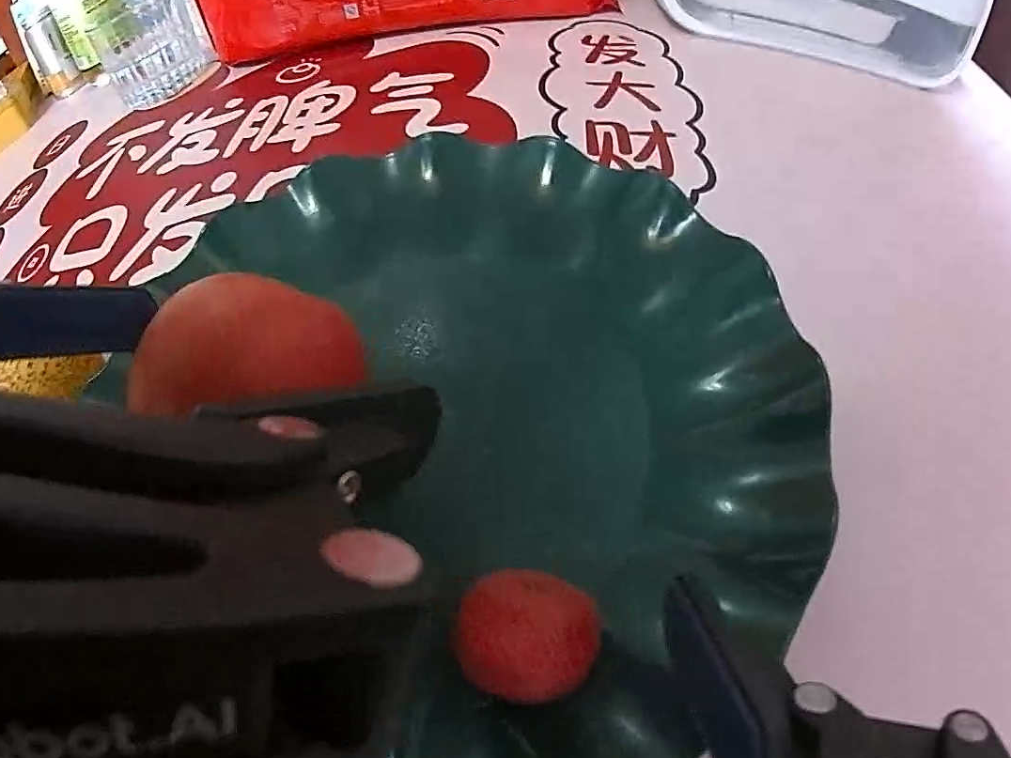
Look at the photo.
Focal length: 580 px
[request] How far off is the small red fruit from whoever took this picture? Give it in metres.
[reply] 0.117
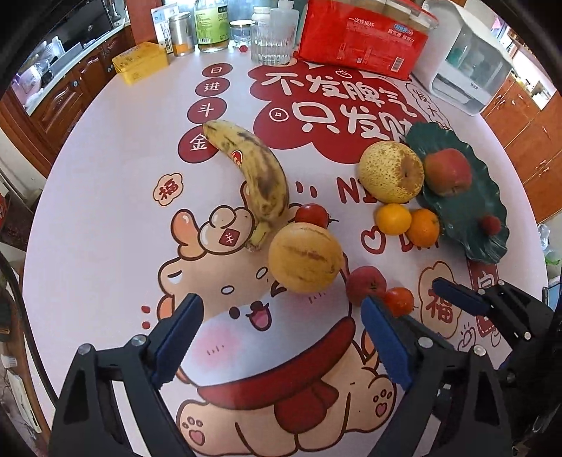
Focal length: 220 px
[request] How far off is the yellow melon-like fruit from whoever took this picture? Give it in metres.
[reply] 0.133
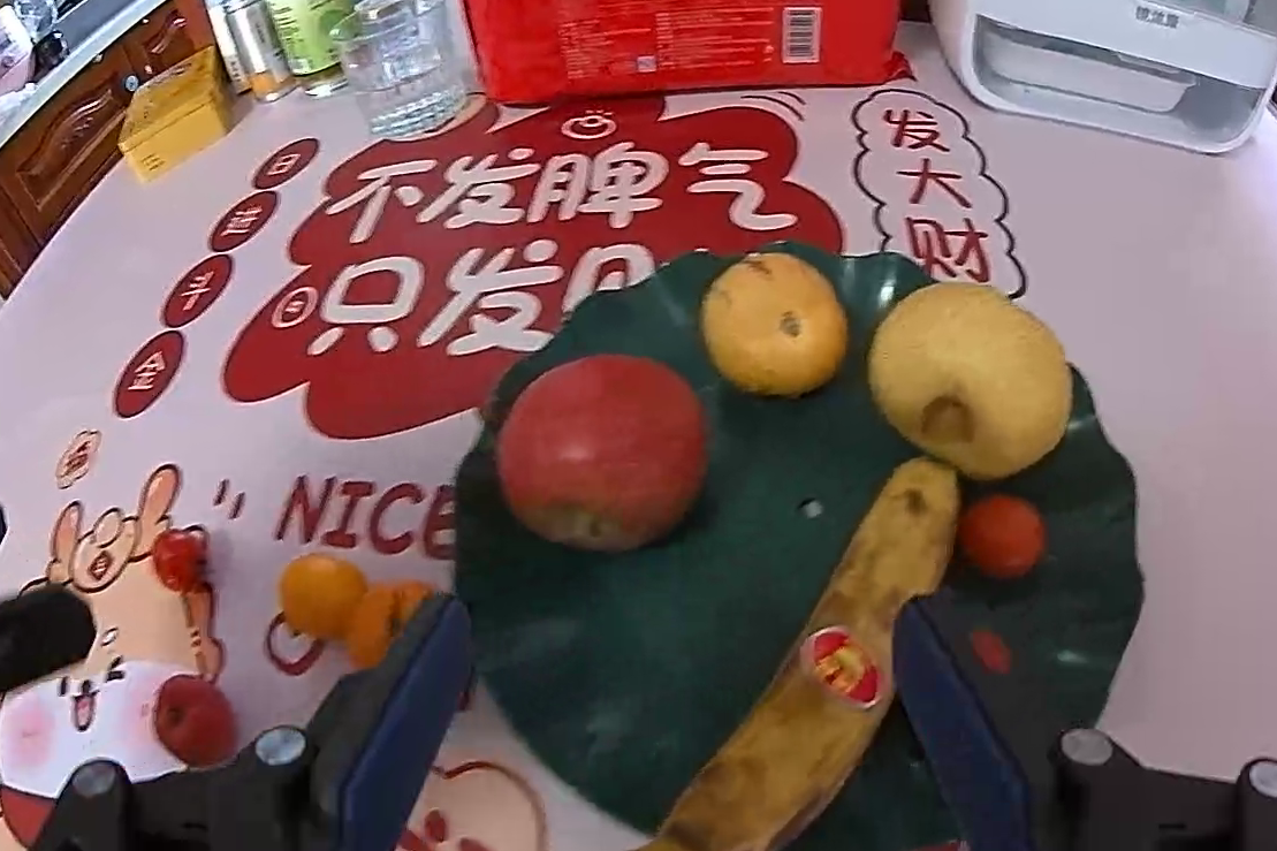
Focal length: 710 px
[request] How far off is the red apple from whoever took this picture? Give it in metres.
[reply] 0.201
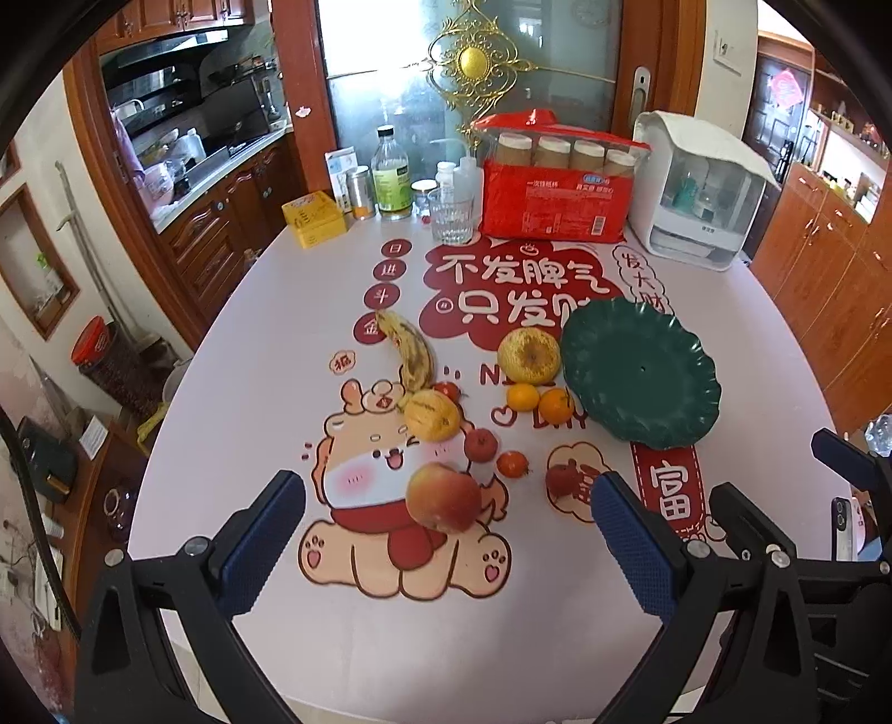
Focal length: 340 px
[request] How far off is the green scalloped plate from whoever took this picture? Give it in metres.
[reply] 0.392
